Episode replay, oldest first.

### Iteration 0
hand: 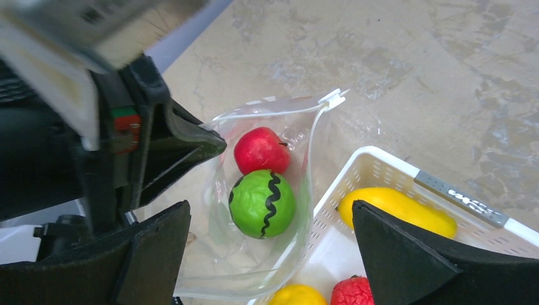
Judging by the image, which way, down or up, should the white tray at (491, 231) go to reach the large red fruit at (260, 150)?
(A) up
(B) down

(A)

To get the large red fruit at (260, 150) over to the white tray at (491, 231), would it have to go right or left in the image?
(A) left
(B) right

(B)

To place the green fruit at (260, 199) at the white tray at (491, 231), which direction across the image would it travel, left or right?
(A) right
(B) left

(A)

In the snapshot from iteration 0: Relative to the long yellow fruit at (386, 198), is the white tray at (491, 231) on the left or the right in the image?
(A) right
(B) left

(A)

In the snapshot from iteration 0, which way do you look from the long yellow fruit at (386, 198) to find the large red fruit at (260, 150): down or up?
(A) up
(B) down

(A)


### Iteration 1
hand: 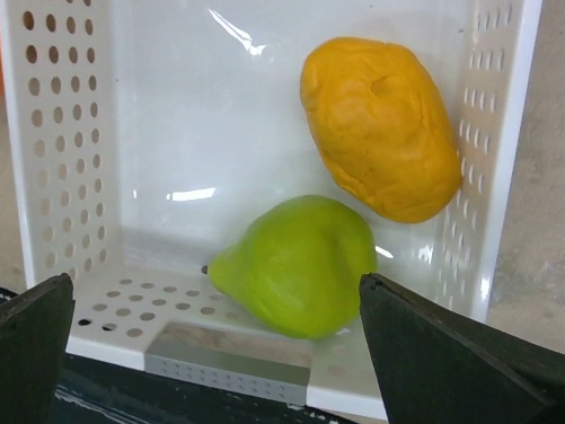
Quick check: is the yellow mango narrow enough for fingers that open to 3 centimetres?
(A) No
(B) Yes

(A)

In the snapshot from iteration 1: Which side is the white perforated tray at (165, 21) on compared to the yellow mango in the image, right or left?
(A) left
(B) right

(A)

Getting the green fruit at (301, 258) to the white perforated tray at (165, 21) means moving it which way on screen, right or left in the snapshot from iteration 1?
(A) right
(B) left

(B)

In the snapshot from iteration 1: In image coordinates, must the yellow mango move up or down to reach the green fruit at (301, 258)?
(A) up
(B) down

(B)

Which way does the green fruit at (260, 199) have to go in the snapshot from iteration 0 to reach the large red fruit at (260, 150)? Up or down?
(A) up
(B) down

(A)

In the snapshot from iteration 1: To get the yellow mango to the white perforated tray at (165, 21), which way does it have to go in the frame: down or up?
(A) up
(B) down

(A)

